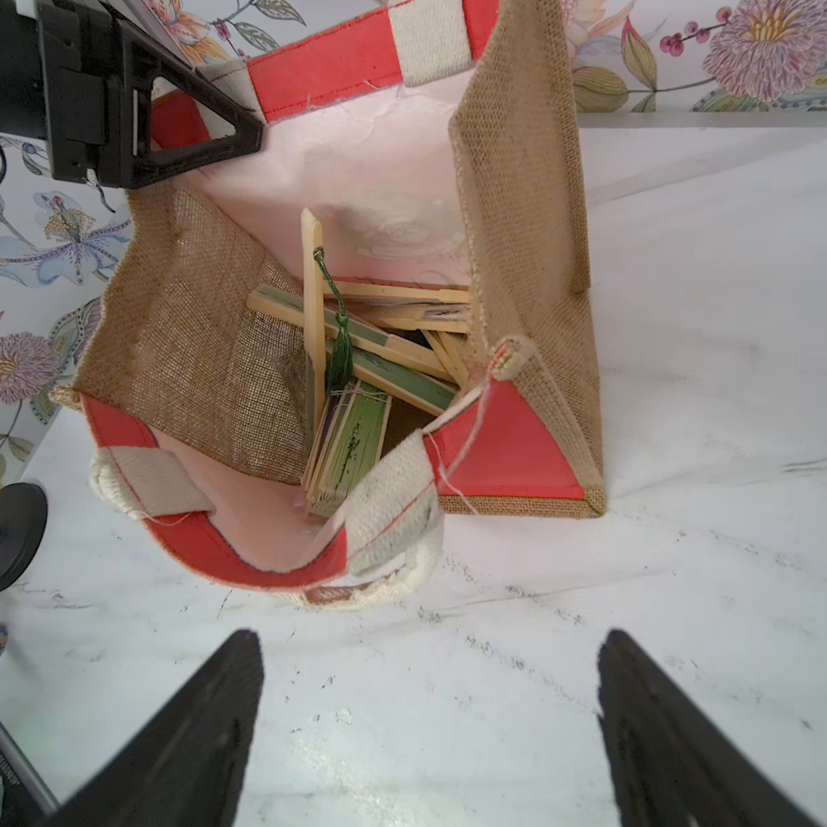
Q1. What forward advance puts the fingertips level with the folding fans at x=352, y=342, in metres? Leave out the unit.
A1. 0.260

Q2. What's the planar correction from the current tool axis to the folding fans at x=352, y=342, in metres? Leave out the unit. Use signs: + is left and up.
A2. +0.057, -0.031

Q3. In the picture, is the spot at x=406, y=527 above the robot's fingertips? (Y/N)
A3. Y

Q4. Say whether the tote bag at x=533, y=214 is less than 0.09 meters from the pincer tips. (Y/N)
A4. N

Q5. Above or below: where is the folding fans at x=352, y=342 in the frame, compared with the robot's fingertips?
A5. above

